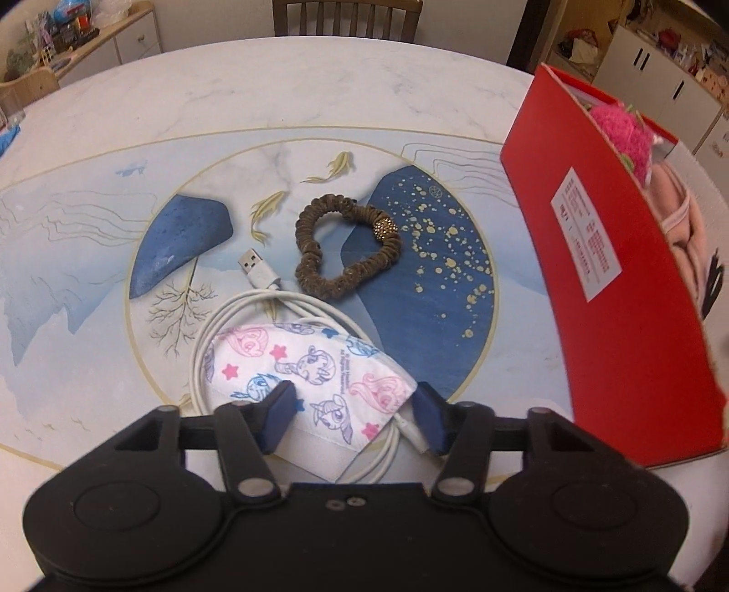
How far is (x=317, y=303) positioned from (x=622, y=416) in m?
0.175

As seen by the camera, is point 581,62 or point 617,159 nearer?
point 617,159

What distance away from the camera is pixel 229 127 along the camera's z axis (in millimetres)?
268

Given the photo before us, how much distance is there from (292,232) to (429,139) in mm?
164

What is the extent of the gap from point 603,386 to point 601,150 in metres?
0.130

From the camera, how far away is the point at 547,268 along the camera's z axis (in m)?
0.210

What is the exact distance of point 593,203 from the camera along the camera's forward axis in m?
0.152

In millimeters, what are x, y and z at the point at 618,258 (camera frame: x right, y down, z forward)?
(133, -26, 134)

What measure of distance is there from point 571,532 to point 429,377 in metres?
0.136

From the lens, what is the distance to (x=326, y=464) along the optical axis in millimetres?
151

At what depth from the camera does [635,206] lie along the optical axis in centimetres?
11.7

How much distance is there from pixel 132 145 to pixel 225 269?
0.680 ft

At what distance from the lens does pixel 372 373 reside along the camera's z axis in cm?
16.6

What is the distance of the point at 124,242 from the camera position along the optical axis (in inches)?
7.91

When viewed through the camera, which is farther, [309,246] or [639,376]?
[309,246]

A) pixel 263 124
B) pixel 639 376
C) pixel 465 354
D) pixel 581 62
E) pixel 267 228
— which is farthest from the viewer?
pixel 581 62

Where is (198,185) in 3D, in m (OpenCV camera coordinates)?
(-0.123, -0.095, 0.230)

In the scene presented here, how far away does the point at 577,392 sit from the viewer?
0.168m

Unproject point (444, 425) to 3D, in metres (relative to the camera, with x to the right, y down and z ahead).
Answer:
(0.028, 0.038, 0.103)

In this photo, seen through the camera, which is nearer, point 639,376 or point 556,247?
point 639,376

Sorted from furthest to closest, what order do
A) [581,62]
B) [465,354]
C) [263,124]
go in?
[581,62] > [263,124] > [465,354]

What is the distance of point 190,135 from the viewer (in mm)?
261

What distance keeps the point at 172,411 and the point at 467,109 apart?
387mm
